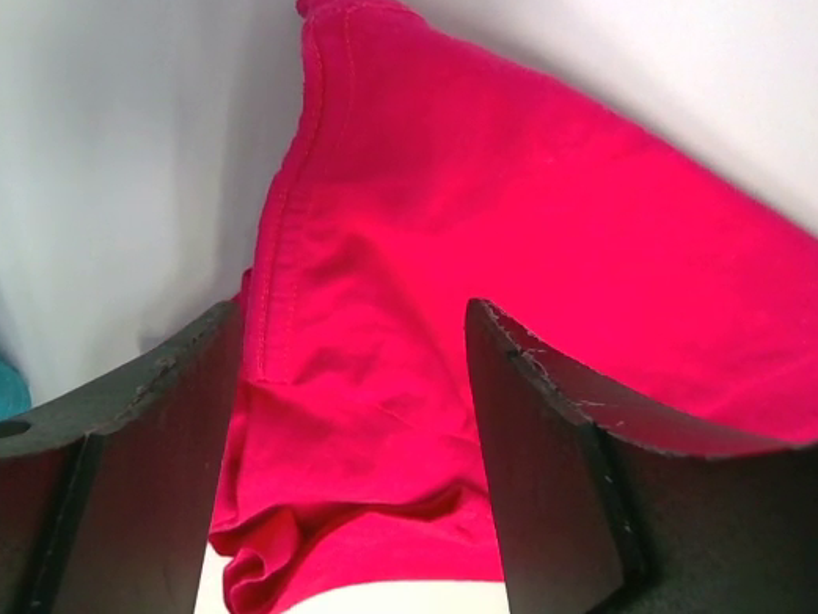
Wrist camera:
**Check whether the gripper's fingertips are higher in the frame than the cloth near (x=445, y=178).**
no

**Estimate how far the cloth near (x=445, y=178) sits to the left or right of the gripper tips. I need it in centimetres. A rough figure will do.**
3 centimetres to the right

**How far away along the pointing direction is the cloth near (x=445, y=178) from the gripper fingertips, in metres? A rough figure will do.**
0.04 metres

